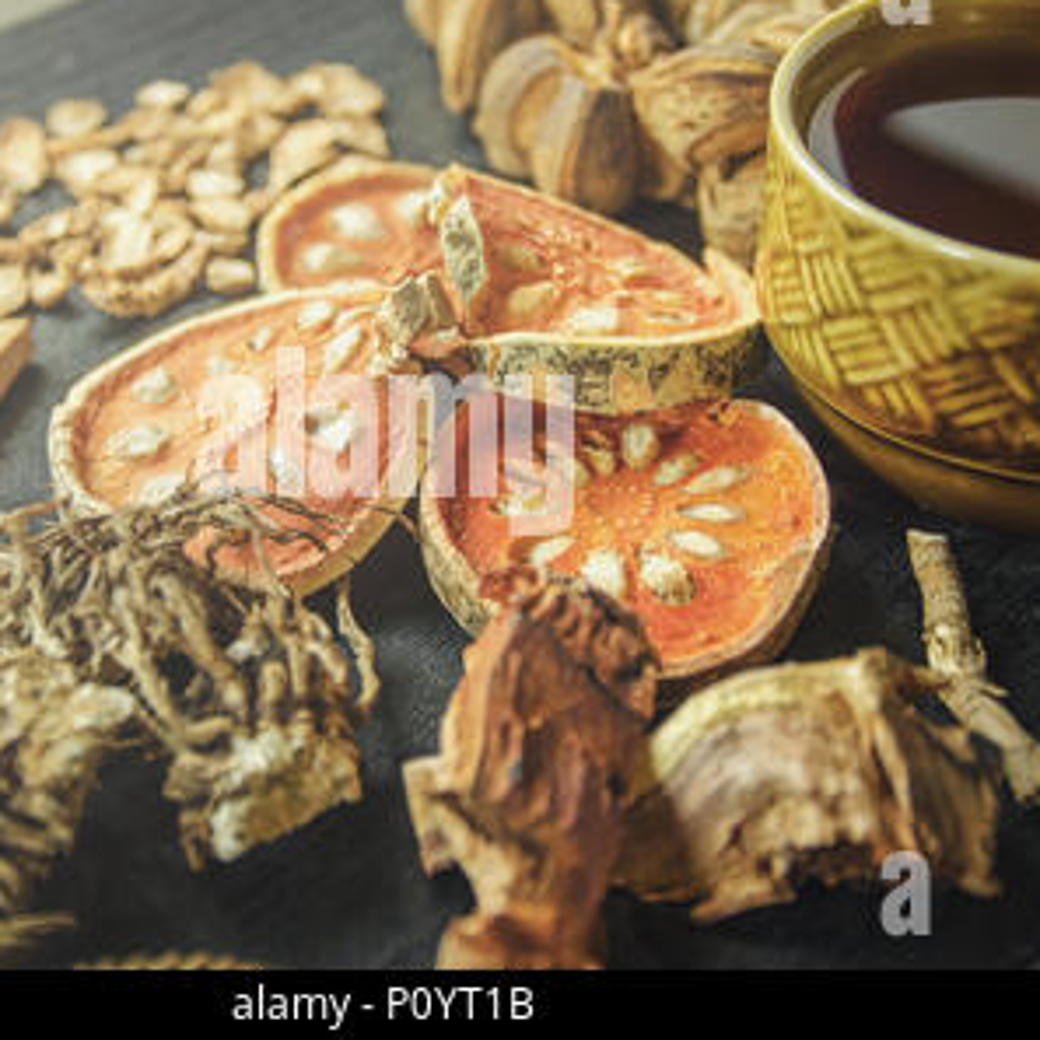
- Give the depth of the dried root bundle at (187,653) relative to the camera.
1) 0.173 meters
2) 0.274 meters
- 2) 0.274 meters
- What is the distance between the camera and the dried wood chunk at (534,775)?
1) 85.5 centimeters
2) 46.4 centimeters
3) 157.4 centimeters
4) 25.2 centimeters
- 4) 25.2 centimeters
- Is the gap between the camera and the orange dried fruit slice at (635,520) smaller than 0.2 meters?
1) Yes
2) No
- 2) No
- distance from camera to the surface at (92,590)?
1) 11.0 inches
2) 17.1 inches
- 1) 11.0 inches
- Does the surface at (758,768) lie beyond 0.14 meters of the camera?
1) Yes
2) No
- 1) Yes
